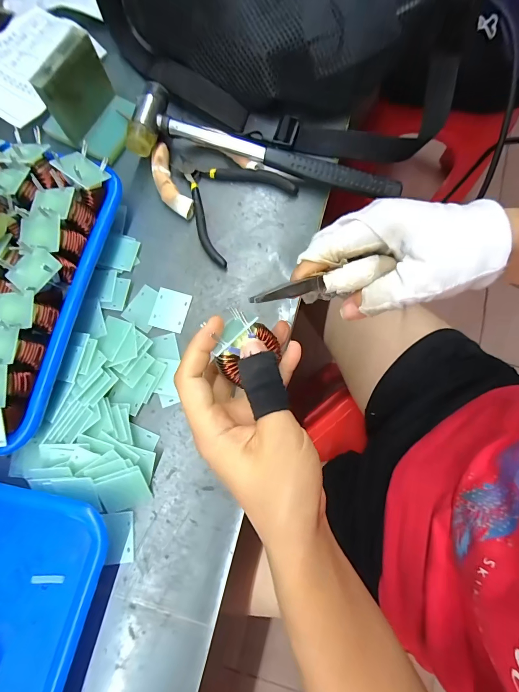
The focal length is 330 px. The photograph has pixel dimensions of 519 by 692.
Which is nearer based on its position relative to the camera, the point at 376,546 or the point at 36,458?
the point at 36,458

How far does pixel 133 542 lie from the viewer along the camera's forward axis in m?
0.247

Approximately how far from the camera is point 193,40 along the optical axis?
0.976 feet

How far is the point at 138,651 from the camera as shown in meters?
0.231

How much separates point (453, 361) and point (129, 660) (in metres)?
0.469

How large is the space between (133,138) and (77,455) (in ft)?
0.865

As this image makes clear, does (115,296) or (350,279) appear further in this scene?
(115,296)

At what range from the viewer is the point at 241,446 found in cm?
18.3

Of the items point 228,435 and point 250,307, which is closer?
point 228,435

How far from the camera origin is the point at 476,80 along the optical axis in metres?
0.559

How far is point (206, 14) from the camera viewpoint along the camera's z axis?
0.289 meters

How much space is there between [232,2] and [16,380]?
0.357 m

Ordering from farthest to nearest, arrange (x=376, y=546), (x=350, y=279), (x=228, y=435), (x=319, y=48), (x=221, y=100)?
(x=376, y=546) > (x=221, y=100) > (x=319, y=48) > (x=350, y=279) > (x=228, y=435)

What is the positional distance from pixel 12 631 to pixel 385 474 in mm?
366

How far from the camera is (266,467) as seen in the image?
0.173 m

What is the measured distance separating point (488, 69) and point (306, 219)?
52.3 centimetres

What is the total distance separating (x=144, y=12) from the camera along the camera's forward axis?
1.024ft

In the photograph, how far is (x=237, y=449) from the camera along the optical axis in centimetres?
18.1

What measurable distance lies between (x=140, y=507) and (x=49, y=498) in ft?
0.205

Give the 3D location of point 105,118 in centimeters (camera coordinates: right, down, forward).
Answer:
(-14.9, -21.9, 31.6)

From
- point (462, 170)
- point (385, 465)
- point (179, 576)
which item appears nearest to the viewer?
point (179, 576)

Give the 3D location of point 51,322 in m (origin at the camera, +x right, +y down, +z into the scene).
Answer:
(-0.163, -0.018, 0.256)

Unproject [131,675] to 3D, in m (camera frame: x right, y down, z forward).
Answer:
(-0.089, 0.229, 0.228)
